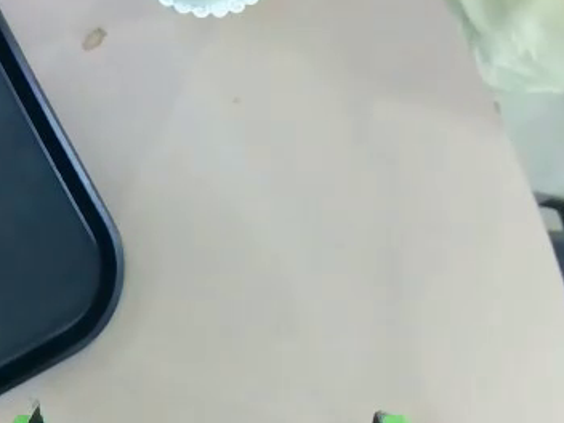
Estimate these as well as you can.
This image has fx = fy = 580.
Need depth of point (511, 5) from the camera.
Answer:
Depth: 52.3 centimeters.
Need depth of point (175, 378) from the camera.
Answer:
Depth: 34.8 centimeters.
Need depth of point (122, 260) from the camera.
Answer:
Depth: 32.6 centimeters.
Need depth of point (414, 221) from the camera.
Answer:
Depth: 39.4 centimeters.
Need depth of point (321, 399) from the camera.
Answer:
Depth: 37.4 centimeters.
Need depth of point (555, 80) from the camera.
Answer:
Depth: 58.7 centimeters.
